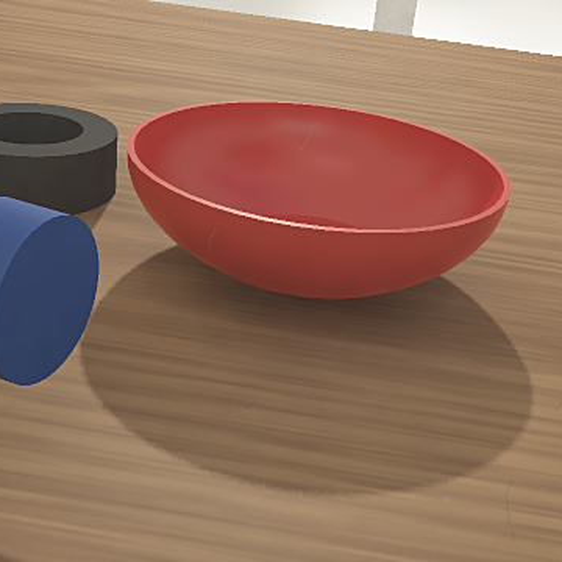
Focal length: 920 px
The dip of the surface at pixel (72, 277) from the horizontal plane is 90 deg.
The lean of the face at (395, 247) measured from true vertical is 8 deg.
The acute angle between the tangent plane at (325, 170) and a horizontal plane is 44 deg.
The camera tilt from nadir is 64 deg.
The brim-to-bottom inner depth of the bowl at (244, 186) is 29 mm.
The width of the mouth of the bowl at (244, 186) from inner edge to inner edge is 99 mm.
